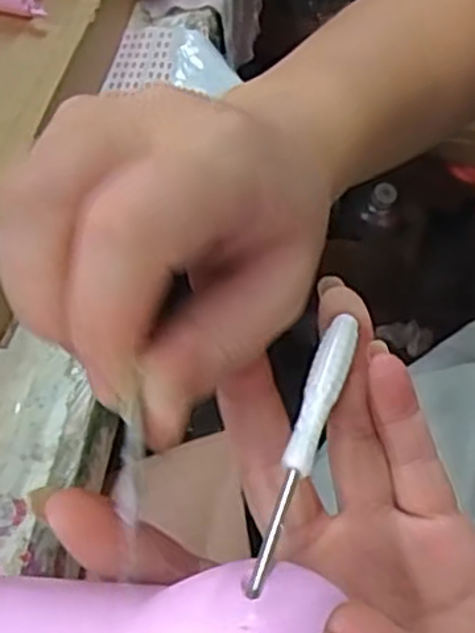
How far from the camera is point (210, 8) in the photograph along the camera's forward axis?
50.6 cm

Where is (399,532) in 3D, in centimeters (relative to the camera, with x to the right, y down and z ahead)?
(4.4, 5.8, 21.7)

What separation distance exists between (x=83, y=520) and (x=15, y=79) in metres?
0.328

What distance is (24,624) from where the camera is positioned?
16.8cm

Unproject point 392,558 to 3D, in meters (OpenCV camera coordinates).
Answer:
(0.042, 0.065, 0.215)

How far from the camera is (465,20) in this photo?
310 mm

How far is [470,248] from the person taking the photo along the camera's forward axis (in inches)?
48.49

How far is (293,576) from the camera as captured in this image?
0.569 feet

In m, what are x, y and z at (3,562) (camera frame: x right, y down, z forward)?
(-0.085, 0.089, 0.286)

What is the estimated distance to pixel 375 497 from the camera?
8.60 inches

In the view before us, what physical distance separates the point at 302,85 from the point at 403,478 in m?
0.130

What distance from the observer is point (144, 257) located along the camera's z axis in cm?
15.0

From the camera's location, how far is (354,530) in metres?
0.217

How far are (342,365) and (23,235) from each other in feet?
0.295

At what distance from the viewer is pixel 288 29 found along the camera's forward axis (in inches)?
34.23
